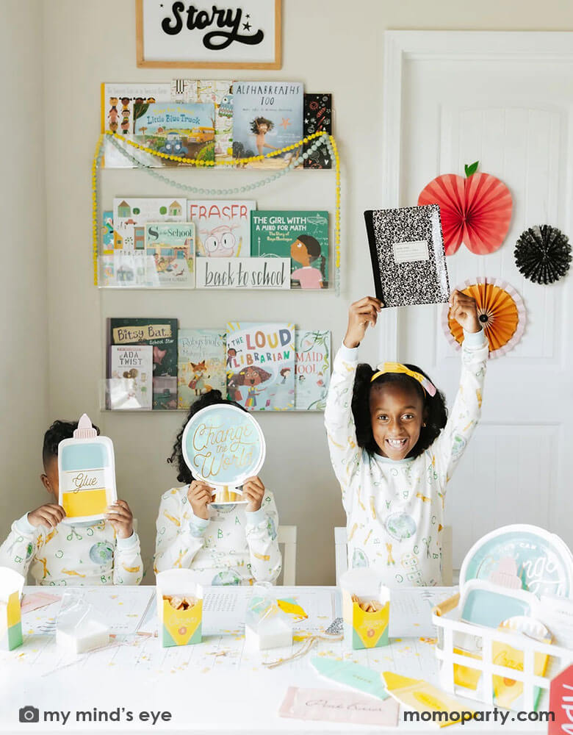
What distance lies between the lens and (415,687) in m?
1.20

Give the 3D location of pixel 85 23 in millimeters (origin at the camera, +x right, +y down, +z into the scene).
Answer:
(-728, -1245, 2572)

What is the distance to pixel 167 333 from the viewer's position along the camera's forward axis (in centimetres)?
265

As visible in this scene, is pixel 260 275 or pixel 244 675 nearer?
pixel 244 675

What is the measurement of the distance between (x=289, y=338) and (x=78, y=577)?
45.3 inches

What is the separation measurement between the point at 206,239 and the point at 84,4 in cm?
95

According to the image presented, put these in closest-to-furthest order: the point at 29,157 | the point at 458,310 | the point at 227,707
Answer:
the point at 227,707 < the point at 458,310 < the point at 29,157

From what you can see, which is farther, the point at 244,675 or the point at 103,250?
the point at 103,250

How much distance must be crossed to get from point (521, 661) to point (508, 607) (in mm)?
112

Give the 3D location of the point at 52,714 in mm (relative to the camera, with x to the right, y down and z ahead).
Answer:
(-365, 540, 1107)

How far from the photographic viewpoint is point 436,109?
2650 millimetres

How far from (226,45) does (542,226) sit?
1338 mm

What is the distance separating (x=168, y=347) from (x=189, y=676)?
1572 millimetres

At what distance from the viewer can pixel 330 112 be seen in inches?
102

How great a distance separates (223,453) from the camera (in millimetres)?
1842

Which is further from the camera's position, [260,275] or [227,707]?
[260,275]

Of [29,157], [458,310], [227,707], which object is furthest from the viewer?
[29,157]

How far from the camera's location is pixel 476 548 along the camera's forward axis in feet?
4.49

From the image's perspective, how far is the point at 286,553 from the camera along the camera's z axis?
80.2 inches

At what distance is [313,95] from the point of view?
102 inches

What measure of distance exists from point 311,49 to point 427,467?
1.61m

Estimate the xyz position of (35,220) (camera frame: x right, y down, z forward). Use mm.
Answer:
(-895, -523, 2533)

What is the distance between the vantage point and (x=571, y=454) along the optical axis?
2.71 meters
